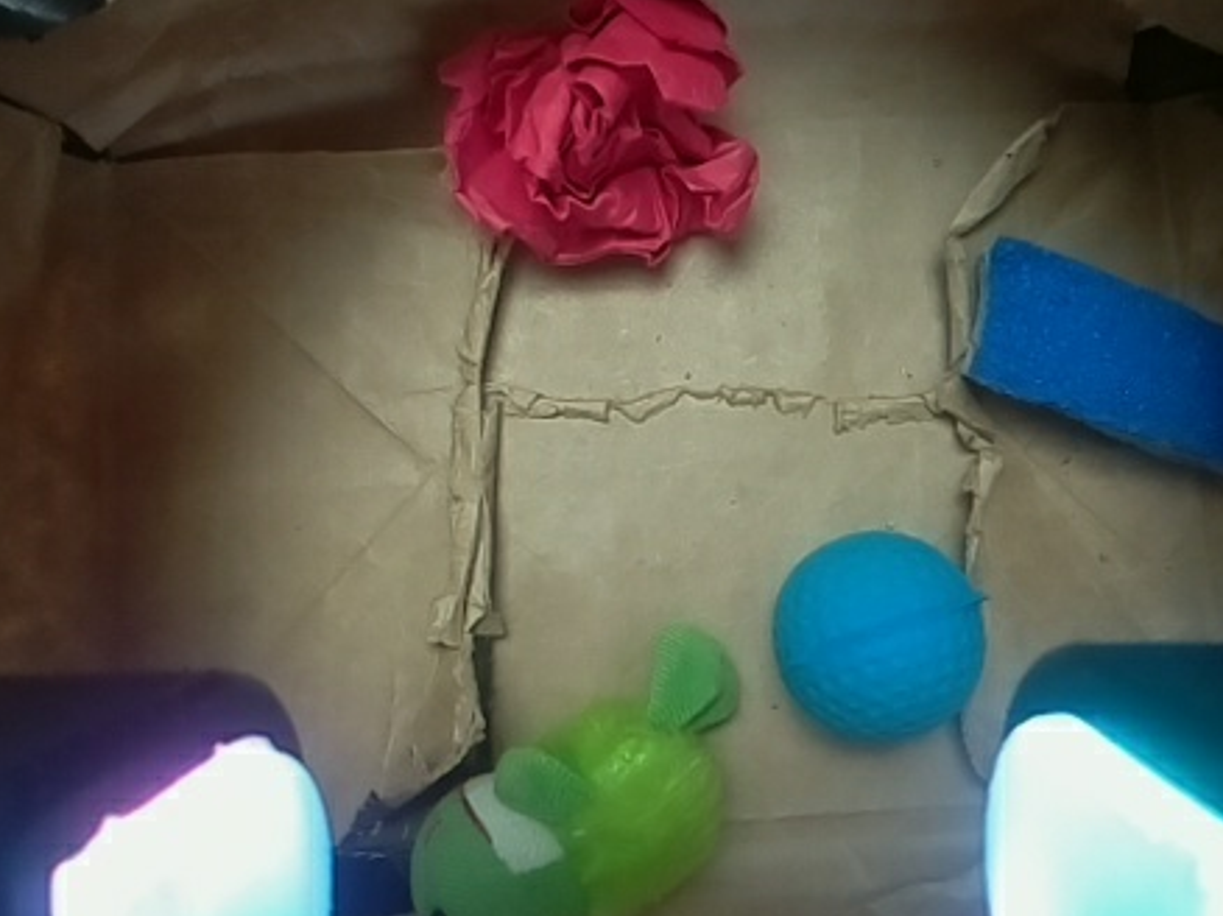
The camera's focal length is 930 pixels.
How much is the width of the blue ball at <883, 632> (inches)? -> 1.5 in
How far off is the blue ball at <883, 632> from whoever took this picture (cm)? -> 16.5 cm
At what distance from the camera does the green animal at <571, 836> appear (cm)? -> 16.0 cm
